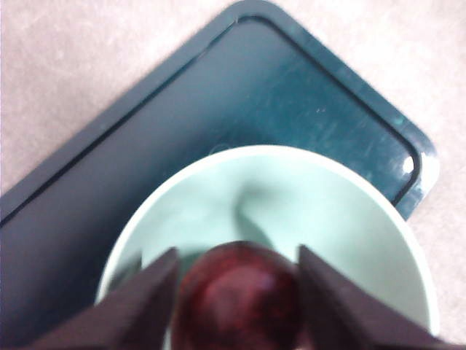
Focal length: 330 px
The horizontal offset in the image from the tool tip to the mint-green bowl seen at x=328, y=205 is 1.5 inches right.
The mint-green bowl seen at x=328, y=205 lies ahead of the gripper tips, along the gripper axis, by 0.9 inches.
The gap between the jaw tips and the plum seen at x=240, y=299 is about 0.9 inches.
The gripper's vertical error to the mint-green bowl seen at x=328, y=205, expressed in its own frame, is 0.4 inches up.
